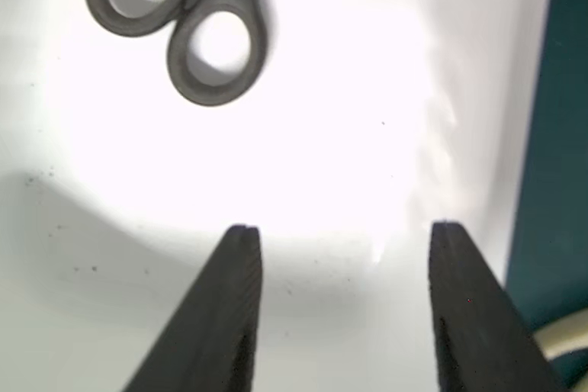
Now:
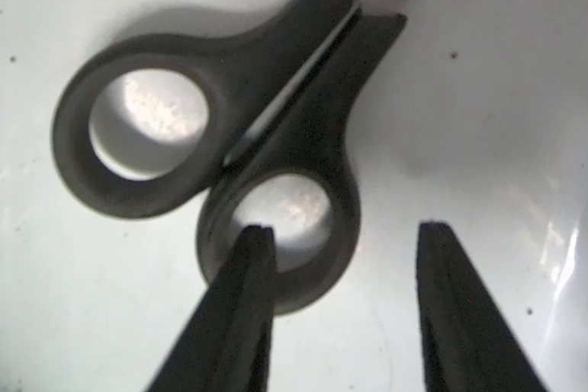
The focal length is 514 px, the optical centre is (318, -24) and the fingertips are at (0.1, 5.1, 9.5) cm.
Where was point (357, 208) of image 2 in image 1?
[265, 38]
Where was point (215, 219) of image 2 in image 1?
[179, 39]
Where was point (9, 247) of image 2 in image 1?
[52, 70]
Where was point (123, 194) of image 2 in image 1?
[121, 22]
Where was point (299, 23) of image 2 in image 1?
out of view
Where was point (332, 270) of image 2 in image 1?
[248, 76]
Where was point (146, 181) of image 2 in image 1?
[137, 18]
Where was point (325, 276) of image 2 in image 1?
[243, 80]
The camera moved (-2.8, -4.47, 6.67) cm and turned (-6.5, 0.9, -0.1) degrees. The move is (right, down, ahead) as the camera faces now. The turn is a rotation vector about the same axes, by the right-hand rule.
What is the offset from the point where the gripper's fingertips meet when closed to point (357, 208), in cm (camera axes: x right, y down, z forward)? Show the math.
Same point in image 1: (265, 38)
Lens distortion: small
With the camera's turn undone = (265, 38) rotated by (6.5, -0.9, 0.1) degrees = (257, -21)
Disparity in y = -21 - 208 = -229 px
Pixels from centre = -21 - (-24) = 3 px
Depth = (focal length * move down - pixels from centre * move ahead) / disparity = (514 * (-4.47) - 3 * 6.67) / (-229) = (-2297.58 - 20.01) / (-229) = -2317.59 / (-229) = 10.1 cm
Right of the camera: about 0.8 cm
Down from the camera: about 4.3 cm
Offset = (right, down, depth) - fingertips = (0.8, 4.3, 10.1) - (0.1, 5.1, 9.5) = (0.7, -0.8, 0.6) cm
If I closed now, would that point be between the fingertips? maybe
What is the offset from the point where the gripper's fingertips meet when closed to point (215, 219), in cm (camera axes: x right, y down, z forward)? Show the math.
Same point in image 1: (179, 39)
Lens distortion: small
With the camera's turn undone = (179, 39) rotated by (6.5, -0.9, 0.1) degrees = (171, -20)
Disparity in y = -20 - 219 = -239 px
Pixels from centre = -20 - (-24) = 4 px
Depth = (focal length * move down - pixels from centre * move ahead) / disparity = (514 * (-4.47) - 4 * 6.67) / (-239) = (-2297.58 - 26.68) / (-239) = -2324.26 / (-239) = 9.7 cm
Right of the camera: about -2.0 cm
Down from the camera: about 4.3 cm
Offset = (right, down, depth) - fingertips = (-2.0, 4.3, 9.7) - (0.1, 5.1, 9.5) = (-2.1, -0.8, 0.2) cm
If I closed now, would that point be between the fingertips? maybe
